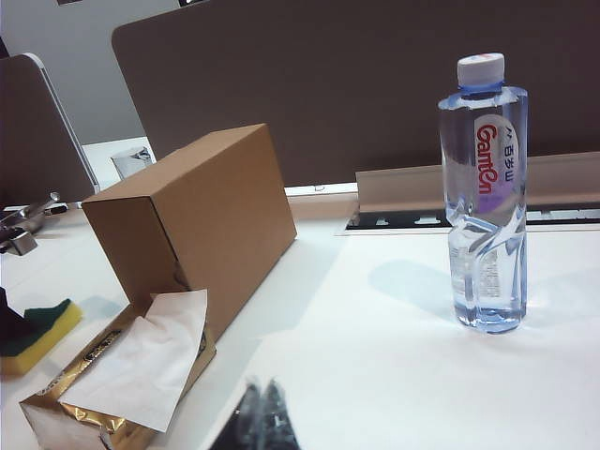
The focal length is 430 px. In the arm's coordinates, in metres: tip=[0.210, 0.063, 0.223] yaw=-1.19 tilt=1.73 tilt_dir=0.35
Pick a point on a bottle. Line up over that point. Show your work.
Bottle: pixel (487, 197)
Spot straight below the gripper: below the image
Error right in the image: about 0.133 m
Error up in the image: about 0.239 m
Image right, in the arm's axes = (cos(yaw), sin(yaw)) = (cos(-1.19), sin(-1.19)) = (0.372, -0.928)
Image up, in the arm's axes = (-sin(yaw), cos(yaw)) = (0.928, 0.372)
Move = error right * image right + error up * image up = 0.133 * (0.372, -0.928) + 0.239 * (0.928, 0.372) = (0.271, -0.035) m
Goal = tip + move = (0.210, 0.063) + (0.271, -0.035) = (0.481, 0.028) m
Length of the move = sqrt(0.271^2 + (-0.035)^2) = 0.273 m
Lined up already (within 0.02 m)? 0.273 >= 0.02, so no
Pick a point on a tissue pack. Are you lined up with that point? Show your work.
Tissue pack: pixel (113, 376)
Spot straight below the gripper: below the image
Error right in the image: about -0.184 m
Error up in the image: about 0.201 m
Image right, in the arm's axes = (cos(yaw), sin(yaw)) = (cos(-1.19), sin(-1.19)) = (0.372, -0.928)
Image up, in the arm's axes = (-sin(yaw), cos(yaw)) = (0.928, 0.372)
Move = error right * image right + error up * image up = -0.184 * (0.372, -0.928) + 0.201 * (0.928, 0.372) = (0.118, 0.246) m
Goal = tip + move = (0.210, 0.063) + (0.118, 0.246) = (0.328, 0.309) m
Length of the move = sqrt(0.118^2 + 0.246^2) = 0.273 m
Lined up (within 0.02 m)? 0.273 >= 0.02, so no
